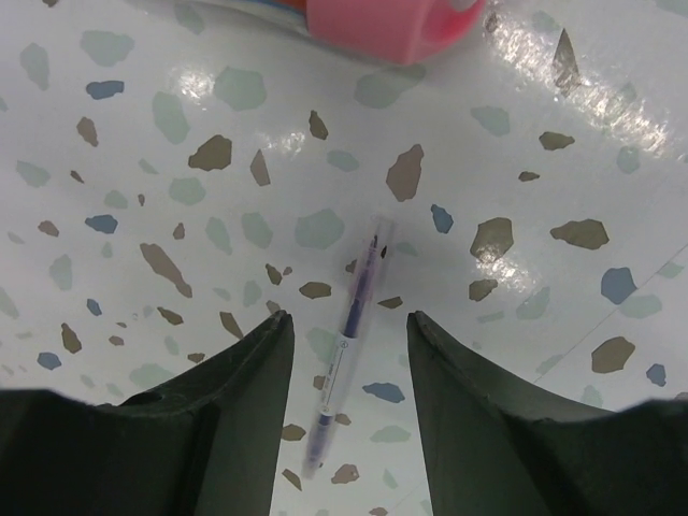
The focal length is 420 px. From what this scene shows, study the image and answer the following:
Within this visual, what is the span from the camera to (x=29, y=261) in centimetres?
20.2

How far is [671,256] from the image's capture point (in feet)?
0.485

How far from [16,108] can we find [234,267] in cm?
10.6

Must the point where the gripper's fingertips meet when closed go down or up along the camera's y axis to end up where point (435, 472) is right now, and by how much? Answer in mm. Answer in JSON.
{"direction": "down", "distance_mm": 32}

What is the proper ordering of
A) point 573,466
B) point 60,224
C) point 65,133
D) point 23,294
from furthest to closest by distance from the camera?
point 23,294 > point 60,224 > point 65,133 > point 573,466

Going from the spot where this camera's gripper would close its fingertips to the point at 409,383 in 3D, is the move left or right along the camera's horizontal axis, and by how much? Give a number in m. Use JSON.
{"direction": "right", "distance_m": 0.027}

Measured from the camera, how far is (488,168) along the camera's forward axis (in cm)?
14.6

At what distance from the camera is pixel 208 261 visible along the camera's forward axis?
0.603 feet

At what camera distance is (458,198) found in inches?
6.00

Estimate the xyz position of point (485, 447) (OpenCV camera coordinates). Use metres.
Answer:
(0.019, 0.027, 0.061)

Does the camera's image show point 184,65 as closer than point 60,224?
Yes

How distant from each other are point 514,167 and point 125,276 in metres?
0.174

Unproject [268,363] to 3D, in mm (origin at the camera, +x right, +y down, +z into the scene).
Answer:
(-21, 25, 104)

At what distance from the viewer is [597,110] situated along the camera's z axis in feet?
0.432

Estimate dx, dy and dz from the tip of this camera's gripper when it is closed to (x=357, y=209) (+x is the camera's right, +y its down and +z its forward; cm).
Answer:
(0.3, -3.9, 1.2)

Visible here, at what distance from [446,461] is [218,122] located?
13.4cm

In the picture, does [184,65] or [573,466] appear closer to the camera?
[573,466]

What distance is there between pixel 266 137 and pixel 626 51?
4.64 inches

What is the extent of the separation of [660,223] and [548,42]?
2.86 inches

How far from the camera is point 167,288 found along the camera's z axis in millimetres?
195

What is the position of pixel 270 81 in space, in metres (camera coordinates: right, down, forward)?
(-0.028, -0.063, 0.145)

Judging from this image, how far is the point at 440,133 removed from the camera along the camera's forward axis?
14.4 centimetres

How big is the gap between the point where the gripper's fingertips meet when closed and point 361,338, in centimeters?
4.1

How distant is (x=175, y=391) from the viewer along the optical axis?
0.076m

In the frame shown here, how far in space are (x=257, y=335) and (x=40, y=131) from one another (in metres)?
0.137

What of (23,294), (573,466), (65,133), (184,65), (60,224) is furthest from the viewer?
(23,294)

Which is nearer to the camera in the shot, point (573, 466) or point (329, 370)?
point (573, 466)
